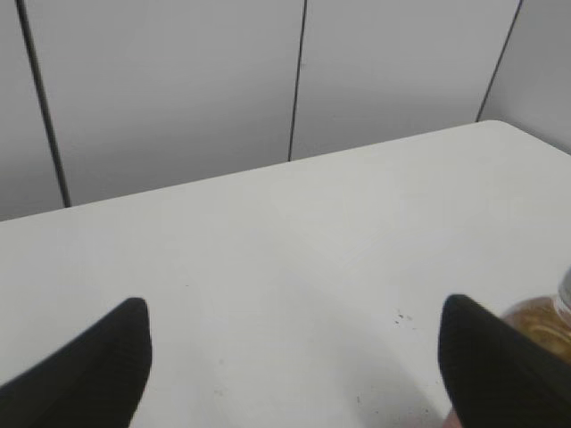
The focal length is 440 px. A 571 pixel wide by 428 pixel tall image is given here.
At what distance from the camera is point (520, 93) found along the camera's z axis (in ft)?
2.778

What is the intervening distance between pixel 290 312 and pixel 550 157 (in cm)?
53.1

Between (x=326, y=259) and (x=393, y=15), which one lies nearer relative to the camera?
(x=326, y=259)

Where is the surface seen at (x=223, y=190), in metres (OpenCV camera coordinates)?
(-0.081, -0.012, 0.573)

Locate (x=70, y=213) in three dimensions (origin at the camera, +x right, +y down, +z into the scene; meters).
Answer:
(-0.252, 0.017, 0.518)

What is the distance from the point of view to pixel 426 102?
0.812m

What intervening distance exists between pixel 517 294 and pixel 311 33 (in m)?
0.443

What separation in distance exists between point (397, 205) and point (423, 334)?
20.2 centimetres

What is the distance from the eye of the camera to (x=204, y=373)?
14.28 inches

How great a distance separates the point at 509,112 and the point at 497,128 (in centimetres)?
13.7

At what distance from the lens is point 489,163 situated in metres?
0.675

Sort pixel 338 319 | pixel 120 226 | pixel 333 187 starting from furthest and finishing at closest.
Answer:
pixel 333 187
pixel 120 226
pixel 338 319

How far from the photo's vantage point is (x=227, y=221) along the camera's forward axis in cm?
52.2

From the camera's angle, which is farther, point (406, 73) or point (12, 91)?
point (406, 73)

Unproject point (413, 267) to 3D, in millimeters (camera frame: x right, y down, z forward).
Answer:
(140, 74, 482)

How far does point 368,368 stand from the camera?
0.375 meters

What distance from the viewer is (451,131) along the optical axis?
75.3cm

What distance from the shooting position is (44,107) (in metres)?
0.549

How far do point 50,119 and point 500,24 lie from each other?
73.5cm

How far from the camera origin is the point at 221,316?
41.0 cm

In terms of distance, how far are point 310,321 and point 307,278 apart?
0.054 metres

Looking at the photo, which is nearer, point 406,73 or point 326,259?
point 326,259

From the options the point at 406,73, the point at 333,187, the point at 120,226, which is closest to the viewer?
the point at 120,226
